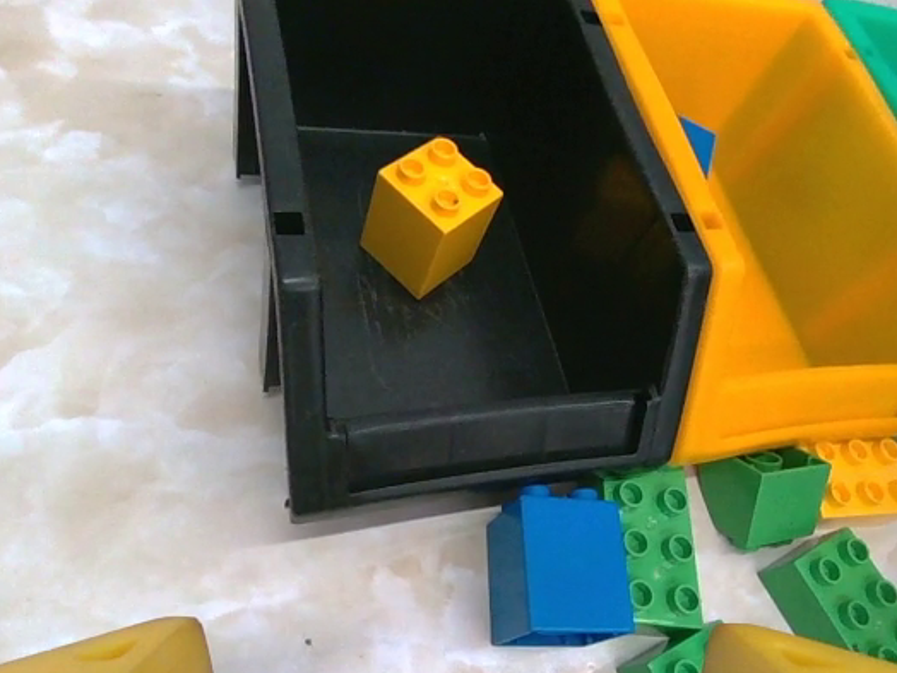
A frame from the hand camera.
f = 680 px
### If a cover slid in from the right edge of the image, would the yellow brick at pixel (867, 485) be hidden before or after the tall yellow block at pixel (433, 202)?
before

### Trimming the picture from its left side, which would disappear sooner: the tall yellow block at pixel (433, 202) or the yellow brick at pixel (867, 485)?
the tall yellow block

